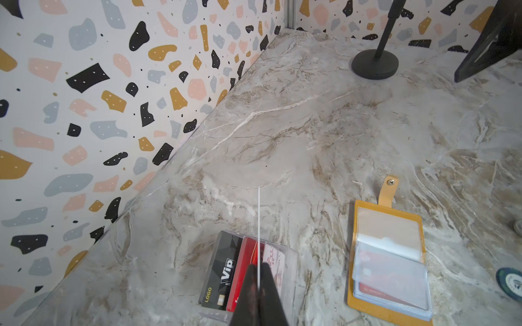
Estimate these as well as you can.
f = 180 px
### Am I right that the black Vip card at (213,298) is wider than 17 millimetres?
yes

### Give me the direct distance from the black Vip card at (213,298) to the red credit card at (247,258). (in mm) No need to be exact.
Just about 61 millimetres.

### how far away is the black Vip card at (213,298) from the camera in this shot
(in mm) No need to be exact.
Depth: 236 millimetres.

